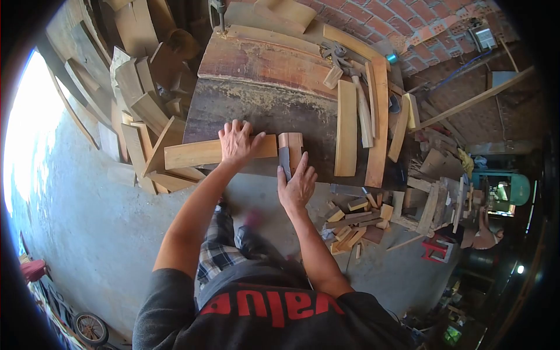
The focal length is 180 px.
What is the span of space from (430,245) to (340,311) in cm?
264.1

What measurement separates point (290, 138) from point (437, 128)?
194.1 cm

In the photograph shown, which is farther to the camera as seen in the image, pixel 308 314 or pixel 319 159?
pixel 319 159

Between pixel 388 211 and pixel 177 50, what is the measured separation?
1991 millimetres

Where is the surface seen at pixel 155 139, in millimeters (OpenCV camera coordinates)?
(-591, -173, 686)

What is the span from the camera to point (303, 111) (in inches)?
21.09

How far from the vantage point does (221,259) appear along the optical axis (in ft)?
1.60

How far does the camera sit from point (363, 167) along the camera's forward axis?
57.7 cm

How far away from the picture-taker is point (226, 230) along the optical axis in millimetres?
689

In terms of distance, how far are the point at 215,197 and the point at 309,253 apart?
9.91 inches

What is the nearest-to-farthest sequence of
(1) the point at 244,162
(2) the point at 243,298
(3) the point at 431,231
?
(2) the point at 243,298 → (1) the point at 244,162 → (3) the point at 431,231

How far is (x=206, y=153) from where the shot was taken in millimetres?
456

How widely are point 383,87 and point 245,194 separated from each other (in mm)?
1106

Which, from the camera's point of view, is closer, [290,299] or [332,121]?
[290,299]

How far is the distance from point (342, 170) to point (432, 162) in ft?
4.97

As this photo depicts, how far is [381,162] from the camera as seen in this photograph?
0.55m

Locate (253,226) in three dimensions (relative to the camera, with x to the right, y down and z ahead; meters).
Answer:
(-0.179, 0.336, 1.161)

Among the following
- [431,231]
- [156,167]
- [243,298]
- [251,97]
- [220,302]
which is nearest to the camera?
[220,302]

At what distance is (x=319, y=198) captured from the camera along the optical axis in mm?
1372

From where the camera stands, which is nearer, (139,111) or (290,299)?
(290,299)

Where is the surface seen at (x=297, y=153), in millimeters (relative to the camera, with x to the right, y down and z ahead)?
(45, -60, 476)

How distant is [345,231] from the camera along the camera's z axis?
1339 mm

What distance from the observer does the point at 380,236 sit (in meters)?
1.47
